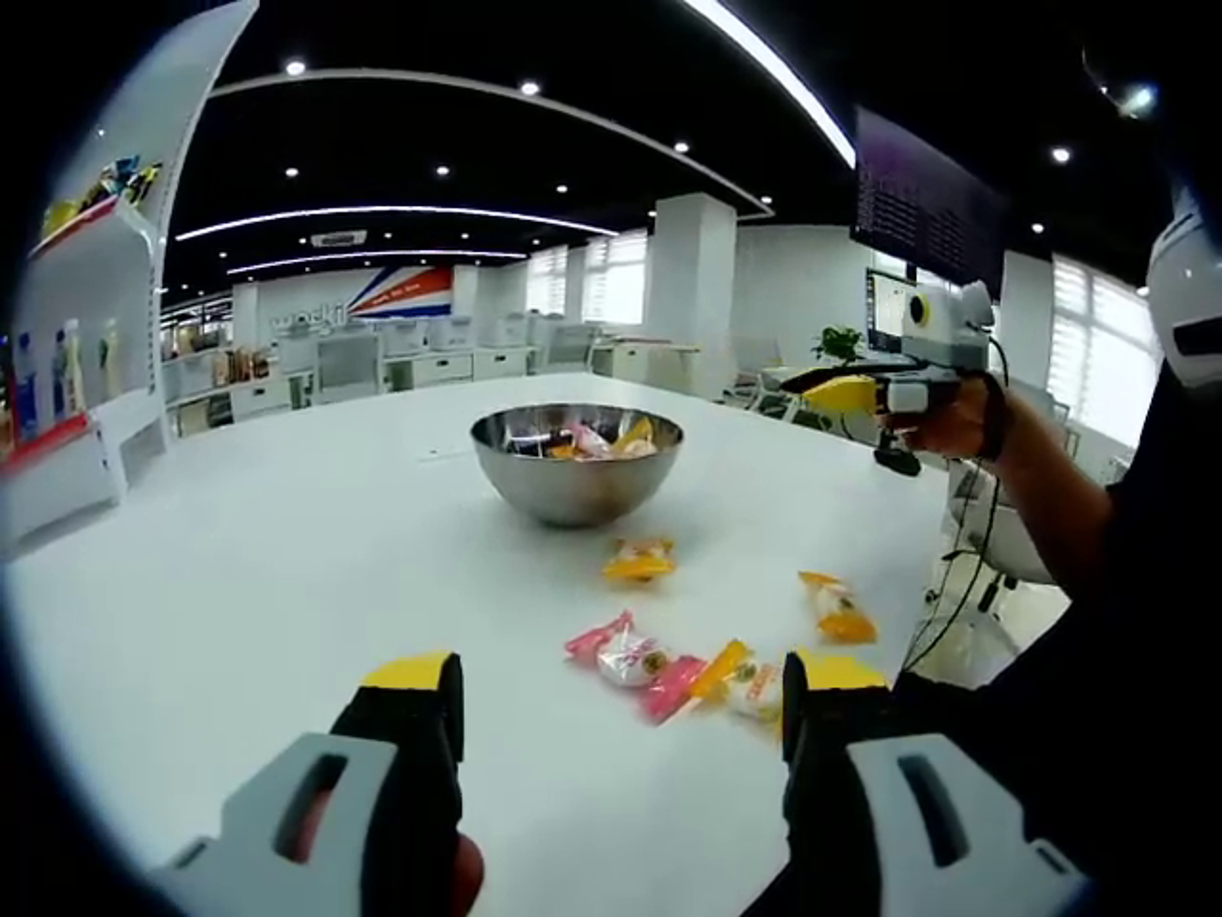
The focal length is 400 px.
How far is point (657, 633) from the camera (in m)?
0.25
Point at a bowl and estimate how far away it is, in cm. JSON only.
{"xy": [562, 491], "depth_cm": 30.6}
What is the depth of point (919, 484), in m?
0.54
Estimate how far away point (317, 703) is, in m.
0.15
